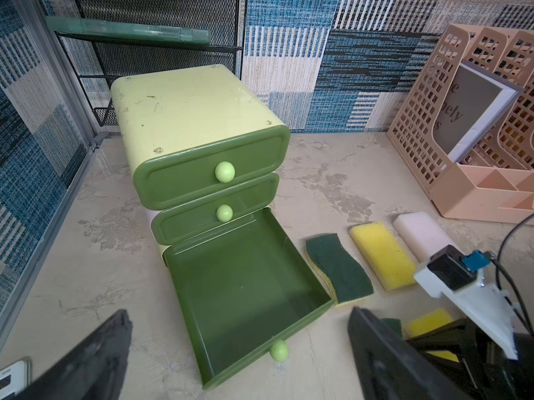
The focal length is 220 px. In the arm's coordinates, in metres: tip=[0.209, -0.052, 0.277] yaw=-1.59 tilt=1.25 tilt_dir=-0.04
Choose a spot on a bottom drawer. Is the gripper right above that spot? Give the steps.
Bottom drawer: at (250, 292)
Going straight down, the gripper lands at: (229, 395)
Error right in the picture ≈ 0.029 m
Error up in the picture ≈ 0.121 m
Picture right, in the arm's axes = (cos(yaw), sin(yaw)) = (cos(-1.59), sin(-1.59)) = (-0.019, -1.000)
Picture up, in the arm's axes = (-sin(yaw), cos(yaw)) = (1.000, -0.019)
Move = error right · picture right + error up · picture up = 0.029 · (-0.019, -1.000) + 0.121 · (1.000, -0.019) = (0.120, -0.031) m
Goal = tip + move = (0.209, -0.052) + (0.120, -0.031) = (0.329, -0.083) m
Length of the move = √(0.120² + (-0.031)²) = 0.124 m
Lined up (within 0.02 m)? 0.124 ≥ 0.02, so no
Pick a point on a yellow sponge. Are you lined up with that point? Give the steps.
Yellow sponge: at (392, 265)
Going straight down, the gripper lands at: (229, 395)
Error right in the picture ≈ 0.275 m
Error up in the picture ≈ 0.161 m
Picture right, in the arm's axes = (cos(yaw), sin(yaw)) = (cos(-1.59), sin(-1.59)) = (-0.019, -1.000)
Picture up, in the arm's axes = (-sin(yaw), cos(yaw)) = (1.000, -0.019)
Move = error right · picture right + error up · picture up = 0.275 · (-0.019, -1.000) + 0.161 · (1.000, -0.019) = (0.156, -0.278) m
Goal = tip + move = (0.209, -0.052) + (0.156, -0.278) = (0.365, -0.330) m
Length of the move = √(0.156² + (-0.278)²) = 0.319 m
Lined up (within 0.02 m)? 0.319 ≥ 0.02, so no
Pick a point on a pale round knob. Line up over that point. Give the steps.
Pale round knob: at (224, 171)
Going straight down, the gripper lands at: (229, 395)
Error right in the picture ≈ -0.019 m
Error up in the picture ≈ 0.180 m
Picture right, in the arm's axes = (cos(yaw), sin(yaw)) = (cos(-1.59), sin(-1.59)) = (-0.019, -1.000)
Picture up, in the arm's axes = (-sin(yaw), cos(yaw)) = (1.000, -0.019)
Move = error right · picture right + error up · picture up = -0.019 · (-0.019, -1.000) + 0.180 · (1.000, -0.019) = (0.180, 0.016) m
Goal = tip + move = (0.209, -0.052) + (0.180, 0.016) = (0.389, -0.036) m
Length of the move = √(0.180² + 0.016²) = 0.181 m
Lined up before moving (within 0.02 m)? 0.181 ≥ 0.02, so no
